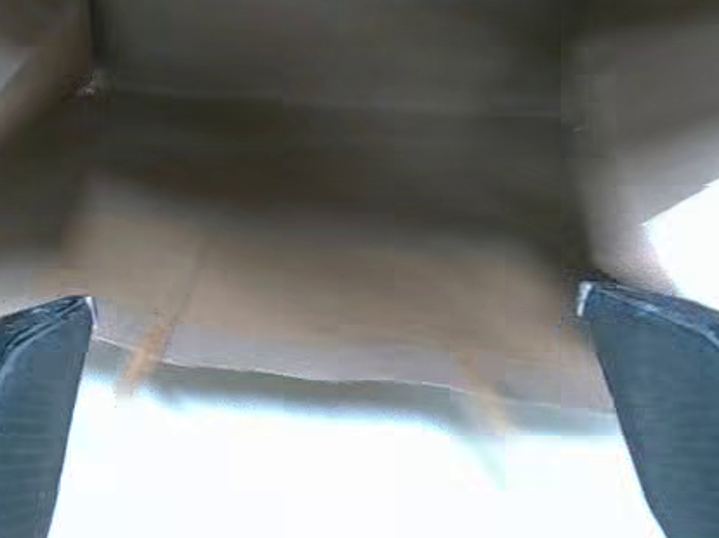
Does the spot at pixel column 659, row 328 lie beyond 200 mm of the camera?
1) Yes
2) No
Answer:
2)
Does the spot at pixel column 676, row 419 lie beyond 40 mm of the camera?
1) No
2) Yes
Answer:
2)
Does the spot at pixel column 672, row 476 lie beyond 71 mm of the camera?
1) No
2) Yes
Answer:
2)
